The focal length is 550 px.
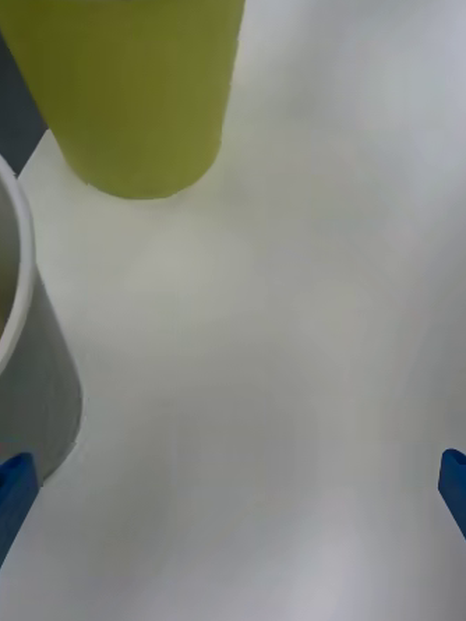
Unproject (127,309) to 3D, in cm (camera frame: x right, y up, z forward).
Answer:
(-9.0, 0.1, 46.9)

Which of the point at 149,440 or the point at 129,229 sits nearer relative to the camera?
the point at 149,440

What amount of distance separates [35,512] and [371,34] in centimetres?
60.2

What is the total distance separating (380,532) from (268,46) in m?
0.508

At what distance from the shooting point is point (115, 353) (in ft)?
1.482

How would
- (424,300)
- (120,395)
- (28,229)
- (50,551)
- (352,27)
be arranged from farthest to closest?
(352,27) > (424,300) > (120,395) > (50,551) > (28,229)

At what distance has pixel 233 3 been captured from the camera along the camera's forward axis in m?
0.367

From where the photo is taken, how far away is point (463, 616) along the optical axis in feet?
1.261

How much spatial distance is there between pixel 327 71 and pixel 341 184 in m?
0.152

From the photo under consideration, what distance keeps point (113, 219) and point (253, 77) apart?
0.228 metres

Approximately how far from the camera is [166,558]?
390 mm

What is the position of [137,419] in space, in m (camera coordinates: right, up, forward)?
(-0.075, -0.085, 0.431)

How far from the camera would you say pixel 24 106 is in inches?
22.09

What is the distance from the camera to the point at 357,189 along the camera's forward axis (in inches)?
21.02

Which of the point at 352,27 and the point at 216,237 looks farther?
the point at 352,27

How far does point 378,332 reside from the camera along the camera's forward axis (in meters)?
0.472

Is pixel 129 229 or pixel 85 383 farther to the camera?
pixel 129 229

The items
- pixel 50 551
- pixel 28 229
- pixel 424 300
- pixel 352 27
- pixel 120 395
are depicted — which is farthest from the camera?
pixel 352 27

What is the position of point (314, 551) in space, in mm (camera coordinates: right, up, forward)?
(60, -176, 397)

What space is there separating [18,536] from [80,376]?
12.4 cm

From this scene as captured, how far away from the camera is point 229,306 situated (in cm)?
47.4

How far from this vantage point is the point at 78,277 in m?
0.480

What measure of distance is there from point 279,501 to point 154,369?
143 millimetres
